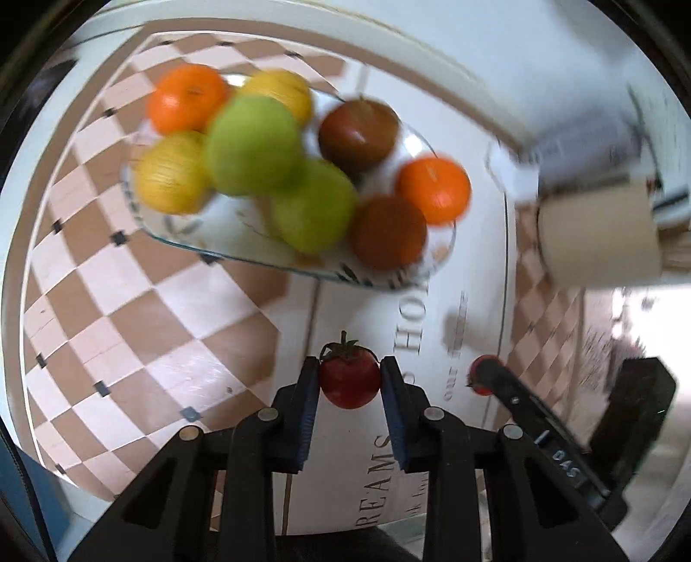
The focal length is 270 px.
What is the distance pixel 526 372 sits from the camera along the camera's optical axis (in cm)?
30.8

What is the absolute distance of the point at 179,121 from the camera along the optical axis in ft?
0.374

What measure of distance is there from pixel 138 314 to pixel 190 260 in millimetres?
56

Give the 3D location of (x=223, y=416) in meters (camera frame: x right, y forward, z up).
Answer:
(-0.092, 0.164, -0.090)

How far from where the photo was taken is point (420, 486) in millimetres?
230

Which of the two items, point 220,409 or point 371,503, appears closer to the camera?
point 220,409

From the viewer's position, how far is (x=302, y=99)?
0.136 meters

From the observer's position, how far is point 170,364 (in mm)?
152

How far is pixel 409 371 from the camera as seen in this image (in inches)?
8.91

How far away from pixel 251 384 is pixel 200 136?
17.1 cm

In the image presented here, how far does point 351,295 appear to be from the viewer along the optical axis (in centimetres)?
20.8

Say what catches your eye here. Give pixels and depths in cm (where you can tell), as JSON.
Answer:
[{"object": "glass plate", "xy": [242, 234]}, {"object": "small red tomato", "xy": [349, 381], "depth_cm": 10.9}, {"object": "white lettered panel", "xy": [367, 454], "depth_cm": 20.7}, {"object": "cream-coloured cylindrical container", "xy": [600, 234]}, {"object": "checkered brown-and-cream cloth", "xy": [130, 303], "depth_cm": 14.2}]

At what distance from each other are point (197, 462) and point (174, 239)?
14.1cm

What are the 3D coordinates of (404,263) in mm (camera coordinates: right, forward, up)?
(37, 171, 20)

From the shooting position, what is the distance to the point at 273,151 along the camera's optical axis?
0.113 meters

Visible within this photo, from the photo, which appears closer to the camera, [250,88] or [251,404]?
[250,88]

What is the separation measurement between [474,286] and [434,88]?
0.273 metres

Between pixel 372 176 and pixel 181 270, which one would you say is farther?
pixel 372 176
